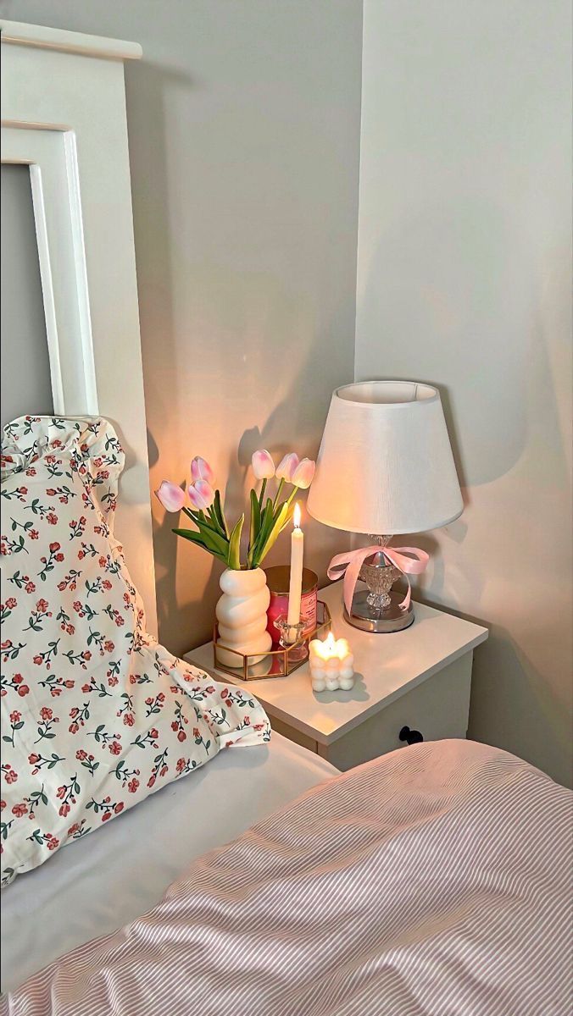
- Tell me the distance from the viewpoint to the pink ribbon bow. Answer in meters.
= 2.07
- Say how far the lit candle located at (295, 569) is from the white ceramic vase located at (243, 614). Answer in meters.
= 0.10
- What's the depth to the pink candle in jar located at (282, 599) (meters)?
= 1.97
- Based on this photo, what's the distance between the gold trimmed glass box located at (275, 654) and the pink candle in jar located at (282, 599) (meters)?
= 0.08
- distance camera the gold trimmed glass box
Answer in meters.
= 1.96
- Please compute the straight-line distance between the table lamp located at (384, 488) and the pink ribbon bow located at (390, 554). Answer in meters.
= 0.17
